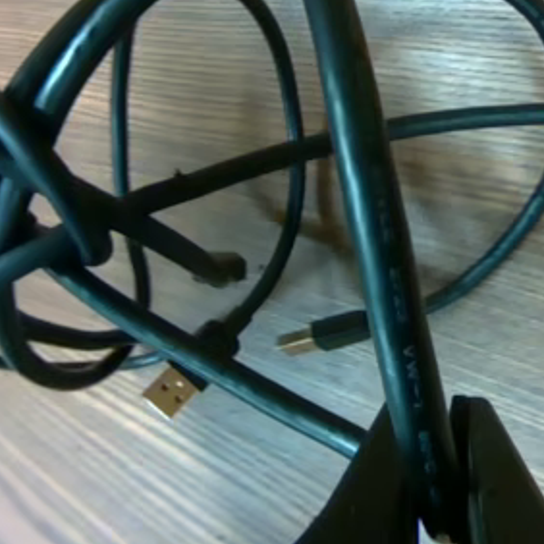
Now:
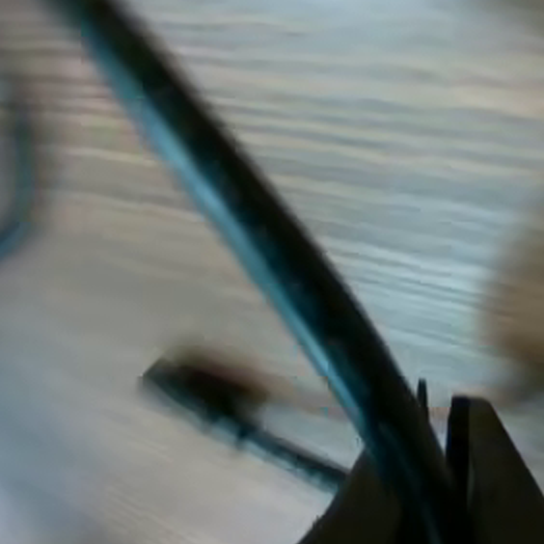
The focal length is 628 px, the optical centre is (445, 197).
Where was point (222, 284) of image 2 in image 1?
out of view
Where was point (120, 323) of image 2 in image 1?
out of view
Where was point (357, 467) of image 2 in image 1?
on the gripper
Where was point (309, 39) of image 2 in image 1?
out of view
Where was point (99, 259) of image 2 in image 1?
out of view
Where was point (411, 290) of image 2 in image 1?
out of view
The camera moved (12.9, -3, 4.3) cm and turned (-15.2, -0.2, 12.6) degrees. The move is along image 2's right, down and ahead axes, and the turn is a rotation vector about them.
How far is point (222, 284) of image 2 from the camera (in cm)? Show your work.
Same point in image 1: out of view, so can't triangulate
Estimated depth ≈ 12.7 cm
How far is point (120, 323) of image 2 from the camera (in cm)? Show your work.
Same point in image 1: out of view, so can't triangulate
Estimated depth ≈ 15.2 cm
